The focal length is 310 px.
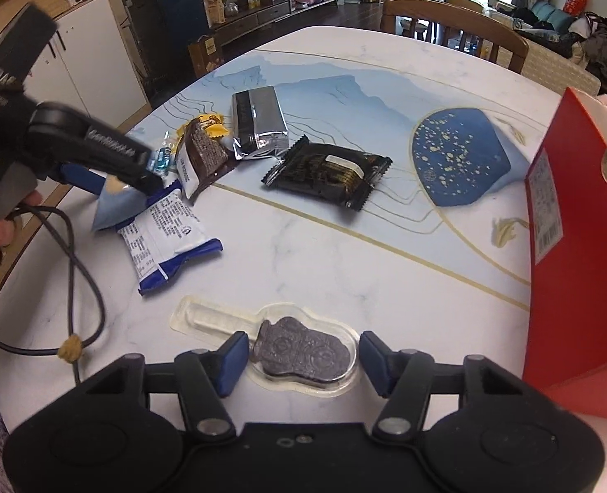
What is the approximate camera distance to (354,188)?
0.208 m

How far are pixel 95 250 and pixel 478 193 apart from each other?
0.329m

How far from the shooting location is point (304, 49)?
0.419 m

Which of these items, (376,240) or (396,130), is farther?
(396,130)

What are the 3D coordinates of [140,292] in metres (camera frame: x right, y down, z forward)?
(-0.108, 0.029, 0.183)

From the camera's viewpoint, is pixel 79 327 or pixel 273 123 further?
pixel 273 123

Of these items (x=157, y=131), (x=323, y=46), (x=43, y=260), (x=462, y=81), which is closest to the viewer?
(x=43, y=260)

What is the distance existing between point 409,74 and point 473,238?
10.80 inches

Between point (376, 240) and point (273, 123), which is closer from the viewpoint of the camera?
point (376, 240)

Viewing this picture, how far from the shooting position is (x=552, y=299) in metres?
0.140

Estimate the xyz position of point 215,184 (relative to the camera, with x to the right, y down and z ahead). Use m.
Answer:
(-0.074, -0.053, 0.249)

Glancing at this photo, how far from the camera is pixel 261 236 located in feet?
0.703

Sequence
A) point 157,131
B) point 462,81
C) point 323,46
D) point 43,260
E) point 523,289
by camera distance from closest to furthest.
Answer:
1. point 523,289
2. point 43,260
3. point 157,131
4. point 462,81
5. point 323,46

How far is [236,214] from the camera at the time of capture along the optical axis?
227 mm

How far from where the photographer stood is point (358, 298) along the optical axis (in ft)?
0.601

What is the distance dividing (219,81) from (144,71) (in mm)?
1947

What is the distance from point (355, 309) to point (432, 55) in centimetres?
45.8

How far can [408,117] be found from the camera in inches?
11.41

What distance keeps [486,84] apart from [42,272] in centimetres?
59.5

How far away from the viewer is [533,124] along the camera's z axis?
0.293 meters

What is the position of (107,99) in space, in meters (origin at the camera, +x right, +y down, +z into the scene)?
(-1.204, -0.931, 1.456)

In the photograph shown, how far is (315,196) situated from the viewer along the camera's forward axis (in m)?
0.230

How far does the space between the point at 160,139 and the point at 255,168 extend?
13.6 cm
